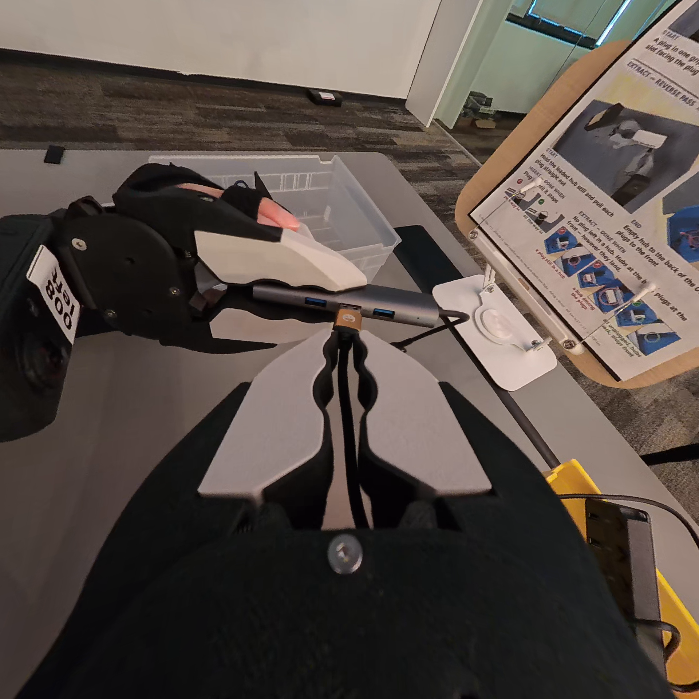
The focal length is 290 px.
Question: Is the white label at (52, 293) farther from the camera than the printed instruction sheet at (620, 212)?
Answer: no

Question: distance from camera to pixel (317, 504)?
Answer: 12.2 inches

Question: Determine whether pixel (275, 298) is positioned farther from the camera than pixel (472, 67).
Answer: no

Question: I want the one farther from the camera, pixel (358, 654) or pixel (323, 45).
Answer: pixel (323, 45)

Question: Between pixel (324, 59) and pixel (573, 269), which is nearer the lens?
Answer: pixel (573, 269)

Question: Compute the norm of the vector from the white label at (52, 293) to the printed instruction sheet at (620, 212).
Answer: 19.0 inches

